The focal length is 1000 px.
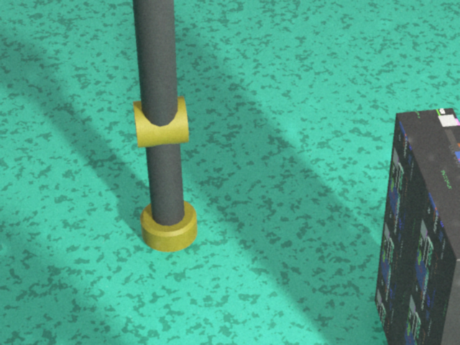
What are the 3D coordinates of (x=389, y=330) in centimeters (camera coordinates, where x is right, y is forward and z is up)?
(17.9, 112.8, -17.8)

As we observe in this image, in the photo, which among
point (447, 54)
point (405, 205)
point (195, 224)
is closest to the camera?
point (405, 205)

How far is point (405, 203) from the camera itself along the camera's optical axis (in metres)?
1.000

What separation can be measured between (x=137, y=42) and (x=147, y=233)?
0.968 feet

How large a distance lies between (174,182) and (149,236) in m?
0.087

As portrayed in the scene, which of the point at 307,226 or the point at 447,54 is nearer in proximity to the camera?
the point at 307,226

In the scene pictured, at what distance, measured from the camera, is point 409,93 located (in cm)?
149.7

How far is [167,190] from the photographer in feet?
3.951

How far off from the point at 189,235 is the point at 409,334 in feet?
1.080

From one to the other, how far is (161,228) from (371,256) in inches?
10.32

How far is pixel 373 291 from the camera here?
1202 millimetres

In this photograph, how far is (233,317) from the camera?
3.856 feet

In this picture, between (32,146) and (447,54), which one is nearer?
(32,146)

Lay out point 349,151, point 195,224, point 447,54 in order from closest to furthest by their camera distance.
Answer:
point 195,224 → point 349,151 → point 447,54

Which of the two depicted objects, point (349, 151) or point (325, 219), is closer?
point (325, 219)

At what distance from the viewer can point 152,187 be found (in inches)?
47.67

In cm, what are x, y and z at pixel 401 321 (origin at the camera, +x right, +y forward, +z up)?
(18.2, 106.6, -15.8)

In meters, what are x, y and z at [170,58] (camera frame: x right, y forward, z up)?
(-0.062, 1.052, 0.119)

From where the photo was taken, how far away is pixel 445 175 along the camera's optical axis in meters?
0.932

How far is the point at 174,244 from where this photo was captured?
4.081 ft

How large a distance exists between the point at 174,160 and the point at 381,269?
0.271m

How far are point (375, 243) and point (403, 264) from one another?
9.03 inches

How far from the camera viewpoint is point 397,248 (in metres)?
1.054
